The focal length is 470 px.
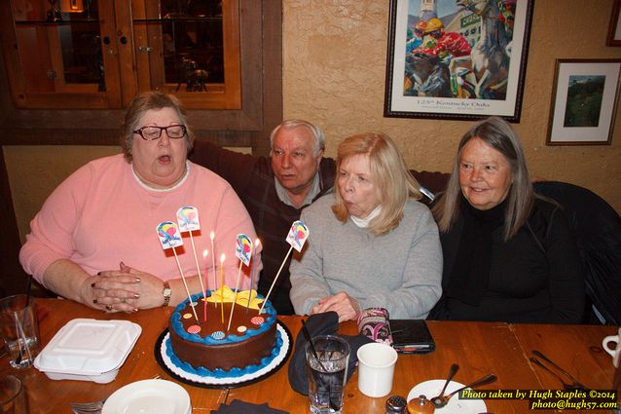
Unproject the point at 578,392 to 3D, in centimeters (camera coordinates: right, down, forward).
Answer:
(74, 51, 129)

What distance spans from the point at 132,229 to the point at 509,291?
1.65 metres

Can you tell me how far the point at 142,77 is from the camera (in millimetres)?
3031

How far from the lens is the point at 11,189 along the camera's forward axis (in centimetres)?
330

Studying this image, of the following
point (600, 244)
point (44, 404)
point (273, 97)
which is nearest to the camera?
point (44, 404)

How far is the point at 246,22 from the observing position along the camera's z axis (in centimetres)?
281

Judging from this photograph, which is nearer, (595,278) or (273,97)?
(595,278)

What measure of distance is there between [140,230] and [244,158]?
0.86 m

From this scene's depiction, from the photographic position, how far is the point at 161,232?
60.4 inches

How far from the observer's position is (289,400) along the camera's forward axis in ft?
4.17

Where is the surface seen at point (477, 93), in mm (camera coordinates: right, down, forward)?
(998, -681, 2805)

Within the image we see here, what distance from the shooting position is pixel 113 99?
10.0 feet

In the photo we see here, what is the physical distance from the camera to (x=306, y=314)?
1.82m

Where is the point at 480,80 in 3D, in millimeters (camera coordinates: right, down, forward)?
(1009, -752, 2787)

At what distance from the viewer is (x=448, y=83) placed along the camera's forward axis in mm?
2807

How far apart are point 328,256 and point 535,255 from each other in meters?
0.89

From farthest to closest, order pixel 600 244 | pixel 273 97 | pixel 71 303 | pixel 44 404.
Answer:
pixel 273 97 → pixel 600 244 → pixel 71 303 → pixel 44 404

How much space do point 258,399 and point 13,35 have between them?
3.02 meters

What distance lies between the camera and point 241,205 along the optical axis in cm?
216

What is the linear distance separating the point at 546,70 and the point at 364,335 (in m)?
2.13

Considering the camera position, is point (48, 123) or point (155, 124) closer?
point (155, 124)

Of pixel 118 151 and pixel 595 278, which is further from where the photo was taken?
pixel 118 151

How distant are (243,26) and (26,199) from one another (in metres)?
1.96
